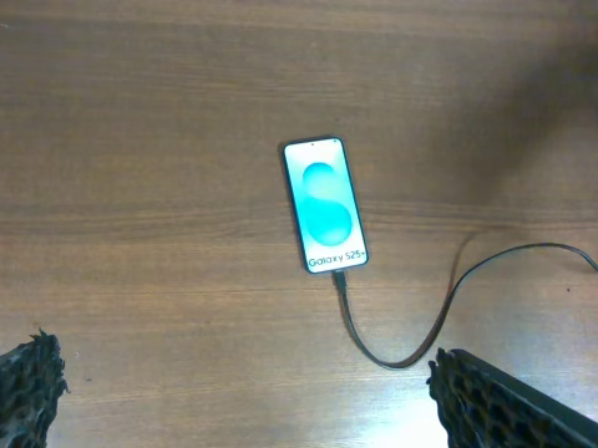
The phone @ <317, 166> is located 42 cm from the end effector's fingertips.
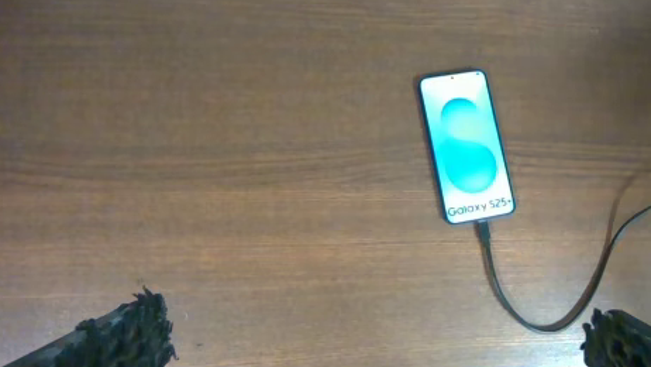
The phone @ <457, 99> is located 42 cm from the end effector's fingertips.
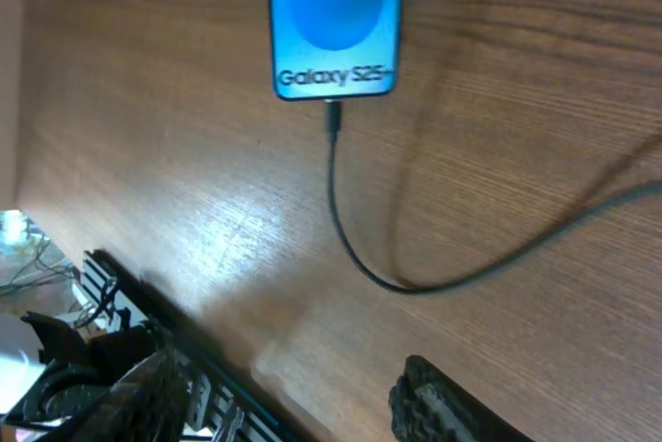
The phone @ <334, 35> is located 19 cm from the end effector's fingertips.
